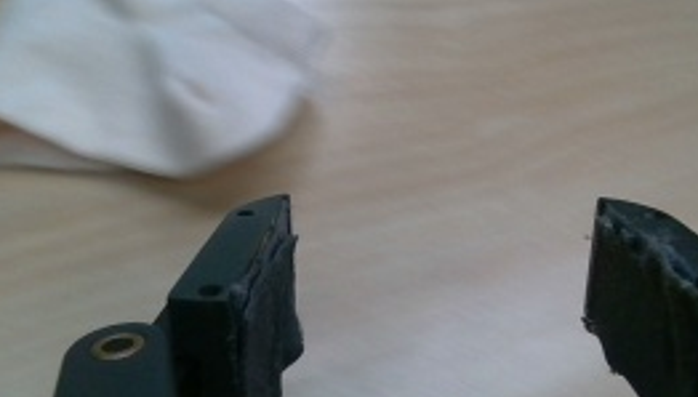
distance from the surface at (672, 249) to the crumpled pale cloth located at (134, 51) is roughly 14.6cm
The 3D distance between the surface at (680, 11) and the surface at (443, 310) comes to 20.4cm.
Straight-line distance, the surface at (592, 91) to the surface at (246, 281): 18.0cm.
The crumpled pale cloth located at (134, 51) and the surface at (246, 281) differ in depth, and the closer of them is the surface at (246, 281).
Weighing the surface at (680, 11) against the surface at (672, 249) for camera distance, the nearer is the surface at (672, 249).
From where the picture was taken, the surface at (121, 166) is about 16.4cm away.
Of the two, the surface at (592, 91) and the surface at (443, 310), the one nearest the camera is the surface at (443, 310).
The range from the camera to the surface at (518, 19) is 23.6cm.
